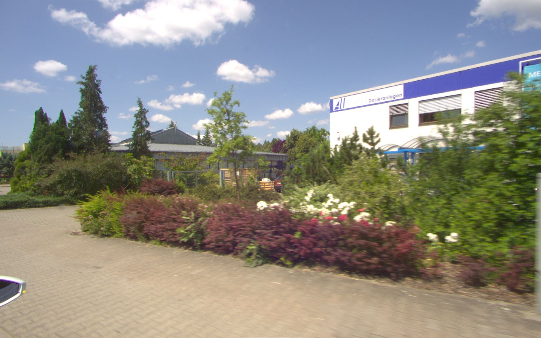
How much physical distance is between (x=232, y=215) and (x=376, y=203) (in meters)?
2.87

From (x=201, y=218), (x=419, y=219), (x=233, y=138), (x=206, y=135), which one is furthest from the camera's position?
(x=206, y=135)

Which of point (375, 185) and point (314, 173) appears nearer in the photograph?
point (375, 185)

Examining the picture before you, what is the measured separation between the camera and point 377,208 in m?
5.60

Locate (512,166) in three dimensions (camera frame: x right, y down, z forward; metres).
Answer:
(3.40, -0.10, 3.89)

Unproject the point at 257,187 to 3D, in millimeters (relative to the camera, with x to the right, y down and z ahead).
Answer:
(-555, 514, 11364)

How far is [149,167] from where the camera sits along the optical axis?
1691cm

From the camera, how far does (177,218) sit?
5560 mm

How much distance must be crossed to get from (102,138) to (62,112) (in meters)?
2.64

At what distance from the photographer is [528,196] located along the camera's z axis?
3.75m

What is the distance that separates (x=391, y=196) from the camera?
19.9ft

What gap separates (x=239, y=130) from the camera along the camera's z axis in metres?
8.41

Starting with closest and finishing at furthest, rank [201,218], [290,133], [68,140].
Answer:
1. [201,218]
2. [68,140]
3. [290,133]

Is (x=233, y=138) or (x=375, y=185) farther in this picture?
(x=233, y=138)

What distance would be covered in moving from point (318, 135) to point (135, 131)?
3256 centimetres

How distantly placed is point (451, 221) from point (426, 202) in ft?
2.25

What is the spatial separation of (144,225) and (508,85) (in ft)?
22.5

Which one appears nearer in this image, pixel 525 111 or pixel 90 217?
pixel 525 111

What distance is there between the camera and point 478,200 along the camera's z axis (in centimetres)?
445

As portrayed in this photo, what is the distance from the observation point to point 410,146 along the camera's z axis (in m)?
14.0

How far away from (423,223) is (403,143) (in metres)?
10.7

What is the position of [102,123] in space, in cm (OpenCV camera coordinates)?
(-1140, -329, 1873)

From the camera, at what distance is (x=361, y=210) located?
559 cm
